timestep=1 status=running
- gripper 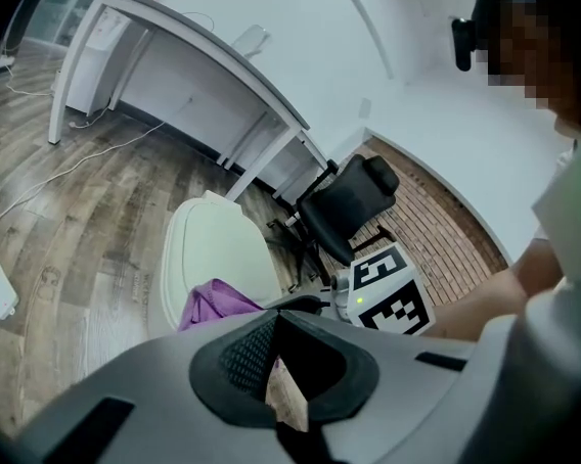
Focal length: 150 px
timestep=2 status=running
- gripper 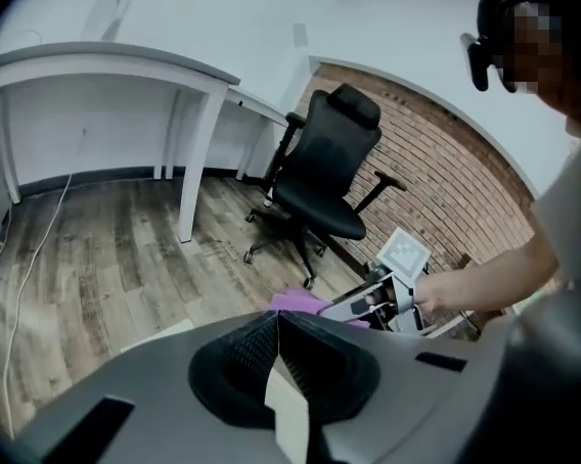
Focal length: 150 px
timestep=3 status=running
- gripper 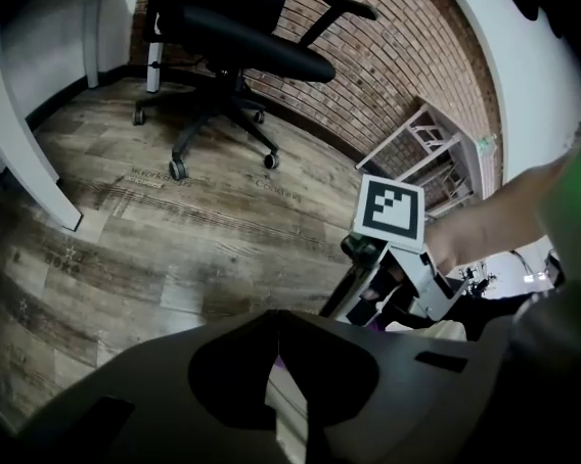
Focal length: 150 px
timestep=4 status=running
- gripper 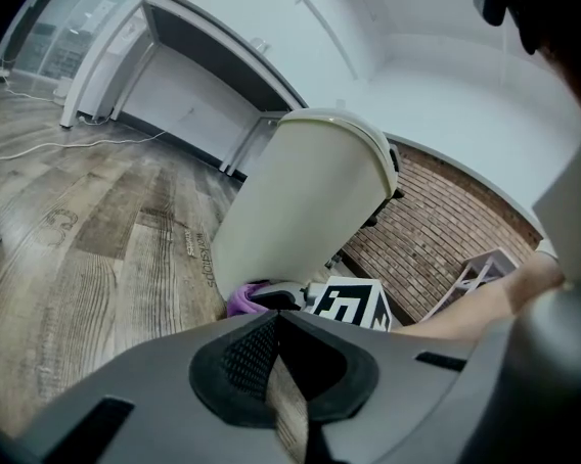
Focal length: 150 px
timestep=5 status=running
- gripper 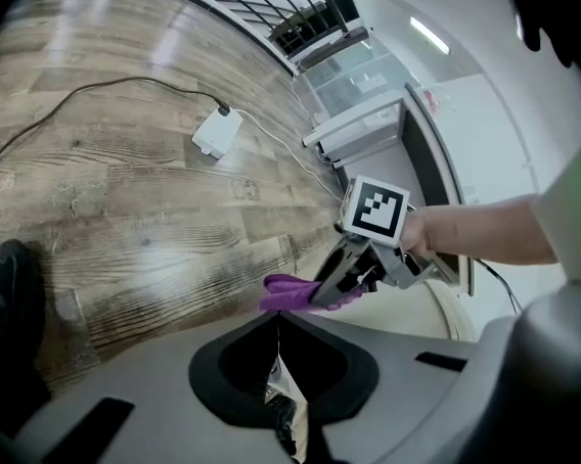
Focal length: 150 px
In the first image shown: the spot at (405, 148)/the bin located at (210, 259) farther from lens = The spot at (405, 148)
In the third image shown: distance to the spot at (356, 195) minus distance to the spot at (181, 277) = 65.3 centimeters
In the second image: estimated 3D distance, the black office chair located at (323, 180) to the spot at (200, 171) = 71.4 centimeters
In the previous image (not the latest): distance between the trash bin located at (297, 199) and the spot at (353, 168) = 9.2 centimeters
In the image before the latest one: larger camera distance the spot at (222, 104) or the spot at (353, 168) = The spot at (222, 104)
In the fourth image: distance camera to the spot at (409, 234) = 122.1 centimeters
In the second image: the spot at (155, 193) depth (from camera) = 82.0 centimeters
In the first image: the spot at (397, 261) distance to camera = 12.5 centimeters
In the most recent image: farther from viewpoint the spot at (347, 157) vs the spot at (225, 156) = The spot at (347, 157)
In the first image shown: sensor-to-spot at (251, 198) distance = 145.5 centimeters
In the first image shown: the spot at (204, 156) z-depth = 124.8 centimeters
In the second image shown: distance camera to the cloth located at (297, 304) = 24.6 centimeters
